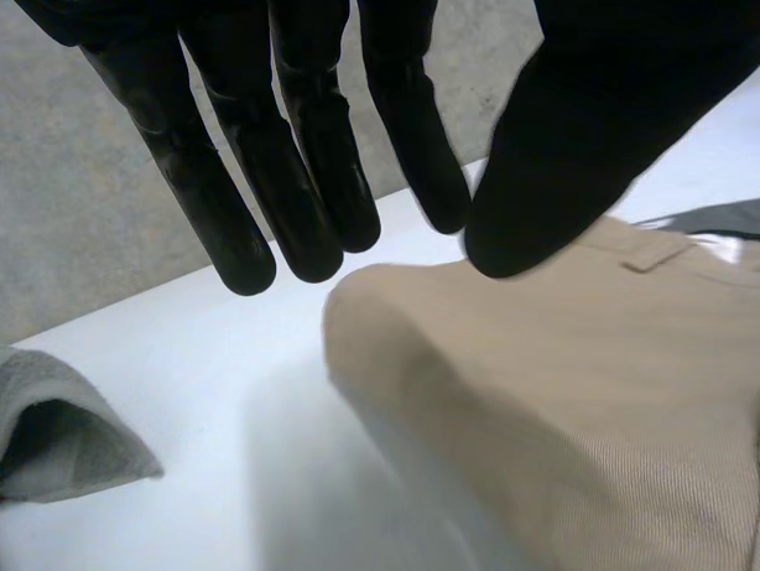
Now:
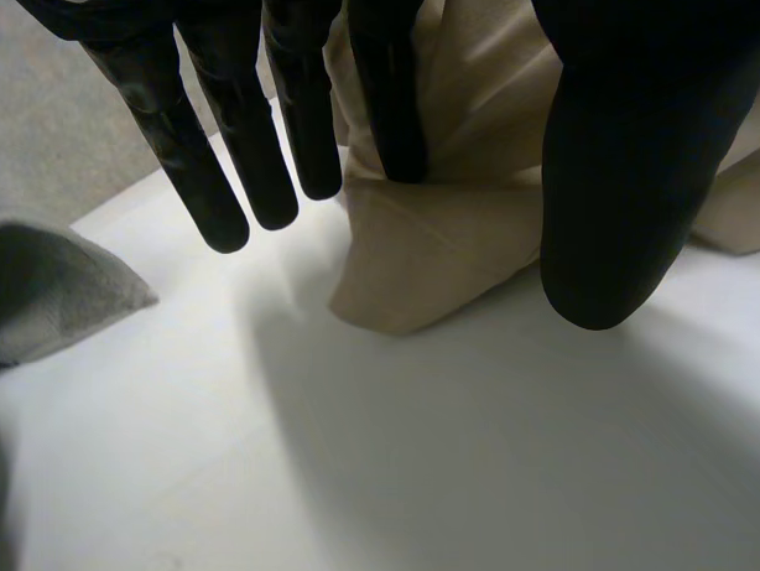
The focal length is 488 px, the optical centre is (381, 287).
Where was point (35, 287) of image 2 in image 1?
[59, 436]
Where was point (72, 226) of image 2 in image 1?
[87, 318]
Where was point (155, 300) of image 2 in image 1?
[161, 472]
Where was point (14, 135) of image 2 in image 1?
[57, 234]
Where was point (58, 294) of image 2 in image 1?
[78, 445]
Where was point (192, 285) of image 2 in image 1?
[196, 465]
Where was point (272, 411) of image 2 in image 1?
out of view
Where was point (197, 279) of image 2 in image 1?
[201, 459]
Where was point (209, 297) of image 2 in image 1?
[209, 489]
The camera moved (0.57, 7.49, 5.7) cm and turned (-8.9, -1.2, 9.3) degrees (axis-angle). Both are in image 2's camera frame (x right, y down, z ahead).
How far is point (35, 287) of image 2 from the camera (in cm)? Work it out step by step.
In image 1: (59, 436)
Lens distortion: small
Corrected for the turn = (59, 436) rotated by (8.9, 1.2, -9.3) degrees = (107, 401)
Shift in y = 401 − 287 = 114 px
Pixels from centre = 401 − 287 = 114 px
Depth = (focal length × move down − pixels from centre × move ahead) / shift = (488 × 7.49 − 114 × 5.7) / 114 = (3655.12 − 649.8) / 114 = 3005.32 / 114 = 26.4 cm
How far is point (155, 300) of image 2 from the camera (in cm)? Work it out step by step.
In image 1: (161, 472)
Lens distortion: small
Corrected for the turn = (161, 472) rotated by (8.9, 1.2, -9.3) degrees = (208, 418)
Shift in y = 418 − 300 = 118 px
Pixels from centre = 418 − 287 = 131 px
Depth = (focal length × move down − pixels from centre × move ahead) / shift = (488 × 7.49 − 131 × 5.7) / 118 = (3655.12 − 746.7) / 118 = 2908.42 / 118 = 24.6 cm
